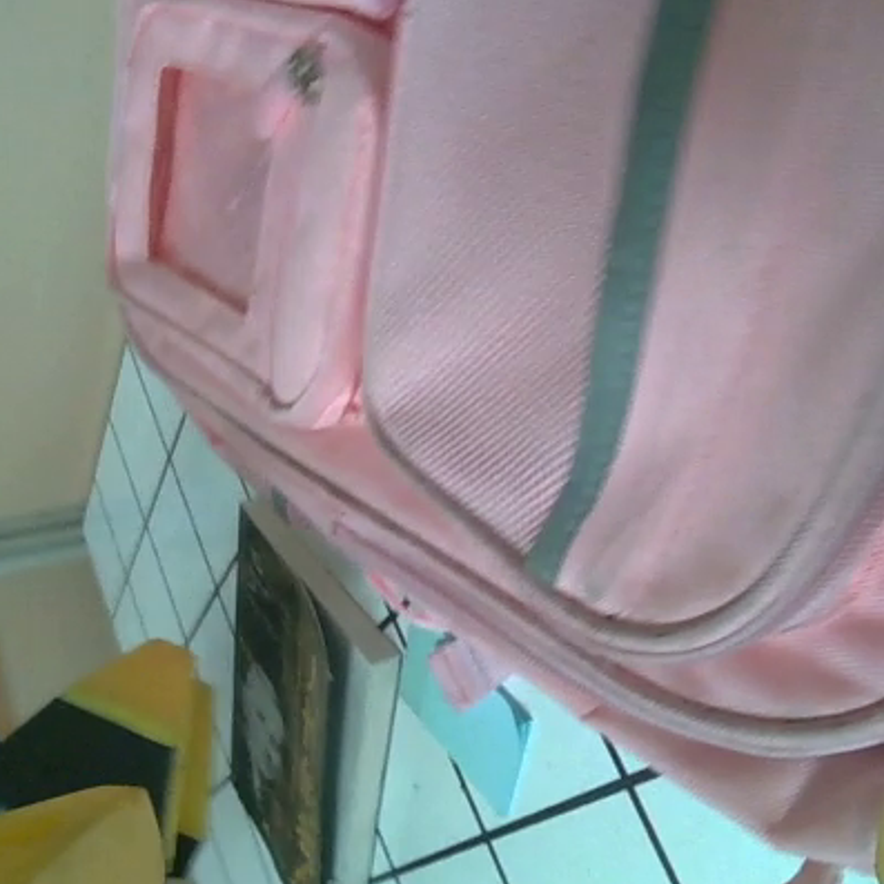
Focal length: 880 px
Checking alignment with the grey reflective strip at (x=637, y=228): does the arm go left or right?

right

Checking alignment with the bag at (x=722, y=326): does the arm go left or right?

right

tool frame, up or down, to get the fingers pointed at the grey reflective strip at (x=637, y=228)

up

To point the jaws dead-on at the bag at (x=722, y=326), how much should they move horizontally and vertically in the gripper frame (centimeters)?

3.5 cm right; 3.3 cm up

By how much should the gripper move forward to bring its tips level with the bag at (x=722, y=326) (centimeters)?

roughly 7.6 cm

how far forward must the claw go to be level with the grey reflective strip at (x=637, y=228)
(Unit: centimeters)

roughly 9.2 cm

